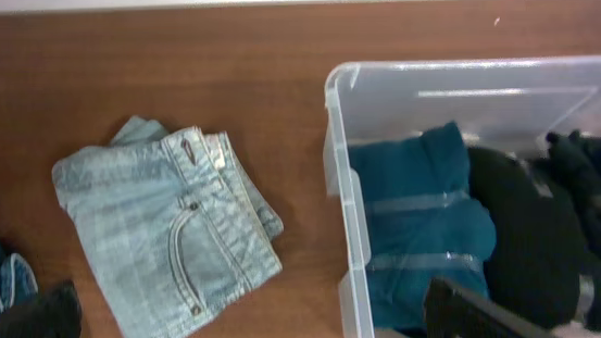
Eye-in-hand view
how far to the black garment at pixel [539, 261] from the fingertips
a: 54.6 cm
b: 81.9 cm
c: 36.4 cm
c
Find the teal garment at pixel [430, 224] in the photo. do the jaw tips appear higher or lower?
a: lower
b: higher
a
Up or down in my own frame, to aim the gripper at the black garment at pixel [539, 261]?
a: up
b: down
b
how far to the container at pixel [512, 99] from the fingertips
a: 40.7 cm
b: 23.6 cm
a
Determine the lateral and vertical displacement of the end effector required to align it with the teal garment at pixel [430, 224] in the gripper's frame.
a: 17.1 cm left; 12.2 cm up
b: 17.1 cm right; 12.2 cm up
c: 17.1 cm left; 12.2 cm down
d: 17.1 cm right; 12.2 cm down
d
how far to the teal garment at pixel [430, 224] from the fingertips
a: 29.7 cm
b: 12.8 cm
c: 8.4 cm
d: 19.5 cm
a
